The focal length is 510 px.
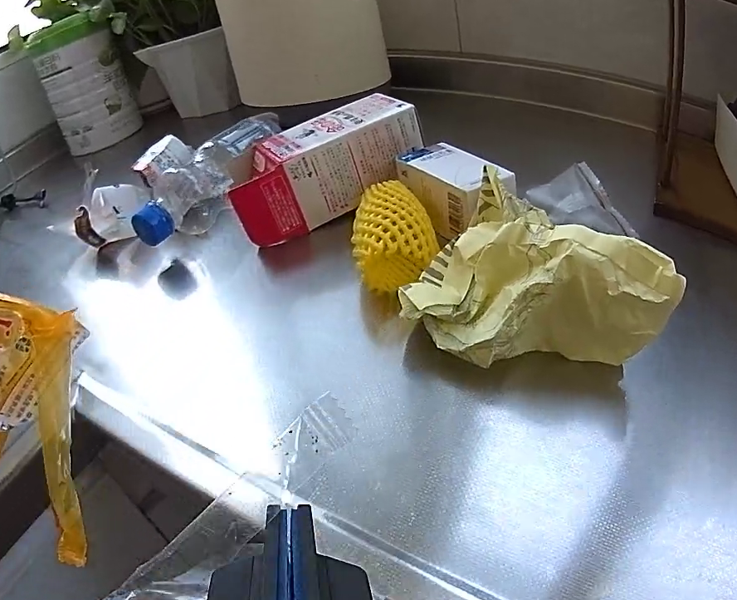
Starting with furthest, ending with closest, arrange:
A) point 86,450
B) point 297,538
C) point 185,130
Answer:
point 185,130
point 86,450
point 297,538

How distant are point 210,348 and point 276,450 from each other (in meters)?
0.09

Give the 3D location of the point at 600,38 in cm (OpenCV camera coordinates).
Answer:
(28.0, -31.5, 50.2)

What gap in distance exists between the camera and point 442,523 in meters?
0.19

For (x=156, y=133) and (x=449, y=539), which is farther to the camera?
(x=156, y=133)

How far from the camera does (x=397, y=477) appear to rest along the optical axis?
0.671ft

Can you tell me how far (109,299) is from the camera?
0.34 m

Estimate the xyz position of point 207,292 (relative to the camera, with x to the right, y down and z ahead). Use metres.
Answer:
(-0.105, -0.006, 0.325)

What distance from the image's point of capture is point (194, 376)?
264 mm

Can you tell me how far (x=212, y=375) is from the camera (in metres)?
0.26

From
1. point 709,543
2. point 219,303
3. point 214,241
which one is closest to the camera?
point 709,543

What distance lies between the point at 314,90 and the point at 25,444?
0.44m

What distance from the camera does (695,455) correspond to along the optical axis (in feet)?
0.65

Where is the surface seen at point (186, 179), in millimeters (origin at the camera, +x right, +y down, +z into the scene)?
(-131, -93, 357)

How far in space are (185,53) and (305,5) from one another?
24.1 centimetres

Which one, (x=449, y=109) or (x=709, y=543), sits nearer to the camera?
(x=709, y=543)

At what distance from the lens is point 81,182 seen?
1.869 feet

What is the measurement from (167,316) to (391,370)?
15.3 cm

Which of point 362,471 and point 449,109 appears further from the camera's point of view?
point 449,109

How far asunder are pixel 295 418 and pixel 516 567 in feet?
0.40

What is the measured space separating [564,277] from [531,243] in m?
0.03

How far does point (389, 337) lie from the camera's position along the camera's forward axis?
27.3 centimetres

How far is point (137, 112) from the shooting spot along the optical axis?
2.295 ft
